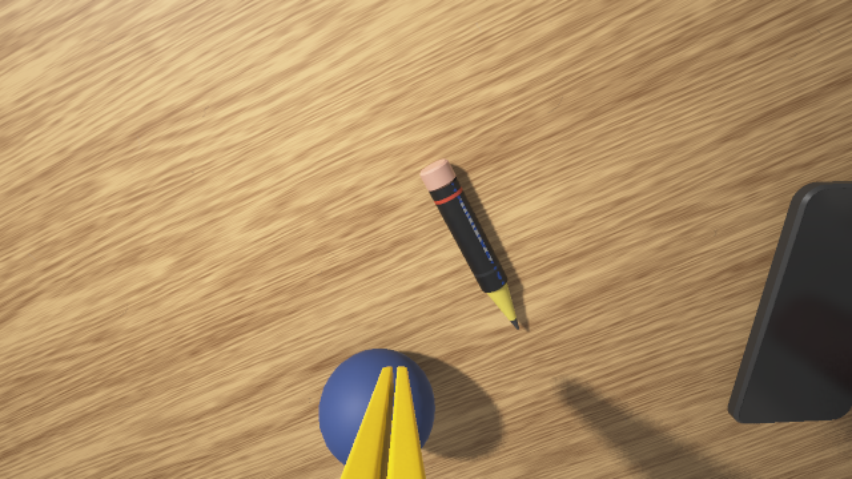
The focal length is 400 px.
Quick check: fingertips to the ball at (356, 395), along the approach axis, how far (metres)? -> About 0.036m along the axis.
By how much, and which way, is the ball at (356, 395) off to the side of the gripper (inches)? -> Just about 0.8in to the left.
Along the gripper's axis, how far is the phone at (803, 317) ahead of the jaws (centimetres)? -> 7.7cm more.
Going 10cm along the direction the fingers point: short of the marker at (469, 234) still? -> no
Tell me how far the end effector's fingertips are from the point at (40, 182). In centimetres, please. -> Close to 18.8cm.
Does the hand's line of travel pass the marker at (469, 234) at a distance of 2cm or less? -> no
